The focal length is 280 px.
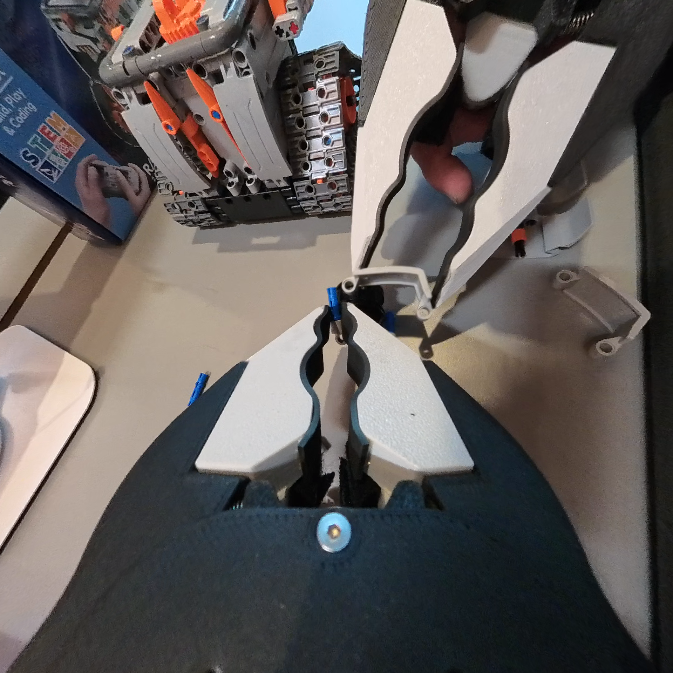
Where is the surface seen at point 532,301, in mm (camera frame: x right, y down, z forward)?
(112, -20, 161)

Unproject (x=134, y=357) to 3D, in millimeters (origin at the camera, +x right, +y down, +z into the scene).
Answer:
(-162, 17, 227)

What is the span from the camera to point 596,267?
0.159 m

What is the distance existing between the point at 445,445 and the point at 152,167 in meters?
0.376

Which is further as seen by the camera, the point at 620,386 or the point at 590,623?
the point at 620,386

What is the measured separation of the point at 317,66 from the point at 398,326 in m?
0.160

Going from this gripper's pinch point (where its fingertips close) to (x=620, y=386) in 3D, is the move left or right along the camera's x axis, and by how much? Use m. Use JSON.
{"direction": "right", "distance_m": 0.138}

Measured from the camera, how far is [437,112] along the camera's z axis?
11.8 cm

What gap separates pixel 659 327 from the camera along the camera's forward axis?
132mm

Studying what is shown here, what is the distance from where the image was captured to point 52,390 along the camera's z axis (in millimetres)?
234

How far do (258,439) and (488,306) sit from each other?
0.152 metres

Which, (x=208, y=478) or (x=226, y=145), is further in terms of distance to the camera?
(x=226, y=145)

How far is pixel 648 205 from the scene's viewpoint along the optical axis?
0.504ft

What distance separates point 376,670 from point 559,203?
0.223 meters

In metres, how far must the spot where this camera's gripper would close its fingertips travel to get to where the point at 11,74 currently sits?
0.280

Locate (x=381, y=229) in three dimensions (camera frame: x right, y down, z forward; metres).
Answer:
(0.021, -0.051, 0.134)

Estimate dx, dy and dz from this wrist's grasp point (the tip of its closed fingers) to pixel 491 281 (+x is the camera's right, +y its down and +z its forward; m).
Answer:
(0.094, -0.018, 0.020)

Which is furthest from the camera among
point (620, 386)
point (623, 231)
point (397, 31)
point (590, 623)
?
point (623, 231)

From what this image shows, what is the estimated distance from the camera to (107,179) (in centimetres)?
25.9

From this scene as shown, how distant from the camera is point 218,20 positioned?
128 mm

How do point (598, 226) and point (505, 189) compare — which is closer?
point (505, 189)

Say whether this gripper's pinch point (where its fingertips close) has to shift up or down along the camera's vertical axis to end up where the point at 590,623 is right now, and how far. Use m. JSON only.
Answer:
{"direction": "down", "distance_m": 0.059}

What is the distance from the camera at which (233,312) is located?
0.710ft

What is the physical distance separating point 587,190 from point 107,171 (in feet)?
1.244

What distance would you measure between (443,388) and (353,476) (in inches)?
3.58

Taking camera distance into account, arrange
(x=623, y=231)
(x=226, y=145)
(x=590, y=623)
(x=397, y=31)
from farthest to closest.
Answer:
(x=226, y=145) > (x=623, y=231) > (x=397, y=31) > (x=590, y=623)

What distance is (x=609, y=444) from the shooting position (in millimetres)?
131
